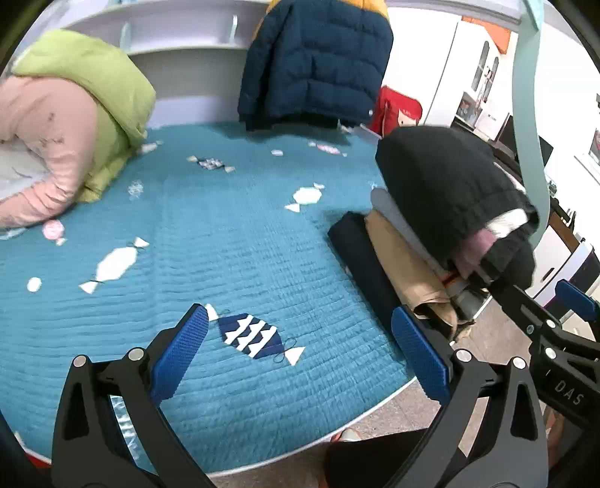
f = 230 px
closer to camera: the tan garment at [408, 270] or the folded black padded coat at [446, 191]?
folded black padded coat
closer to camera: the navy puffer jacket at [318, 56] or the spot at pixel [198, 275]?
spot at pixel [198, 275]
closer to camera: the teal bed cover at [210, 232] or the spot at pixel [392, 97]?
teal bed cover at [210, 232]
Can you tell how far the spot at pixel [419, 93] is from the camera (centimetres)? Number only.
133.8
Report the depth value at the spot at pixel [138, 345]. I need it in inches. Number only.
10.1
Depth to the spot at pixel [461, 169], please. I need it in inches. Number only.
10.6
